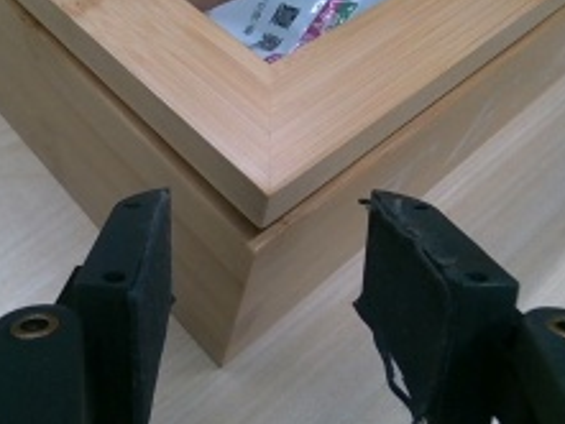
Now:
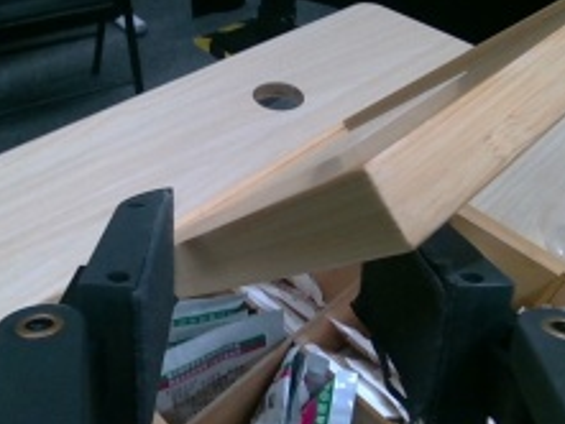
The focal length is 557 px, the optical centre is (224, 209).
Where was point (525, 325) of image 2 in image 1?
on the gripper
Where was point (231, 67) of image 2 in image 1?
out of view
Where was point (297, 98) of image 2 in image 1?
out of view
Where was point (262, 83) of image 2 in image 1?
out of view
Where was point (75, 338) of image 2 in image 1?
on the gripper
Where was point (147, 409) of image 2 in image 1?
on the gripper
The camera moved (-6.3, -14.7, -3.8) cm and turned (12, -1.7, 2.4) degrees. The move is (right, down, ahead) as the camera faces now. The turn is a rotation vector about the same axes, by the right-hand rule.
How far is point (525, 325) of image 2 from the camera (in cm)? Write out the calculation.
Same point in image 1: it moves with the camera, so can't triangulate
Depth by eye ≈ 7.0 cm
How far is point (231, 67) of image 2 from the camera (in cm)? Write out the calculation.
Same point in image 1: out of view, so can't triangulate
Depth by eye ≈ 57.3 cm
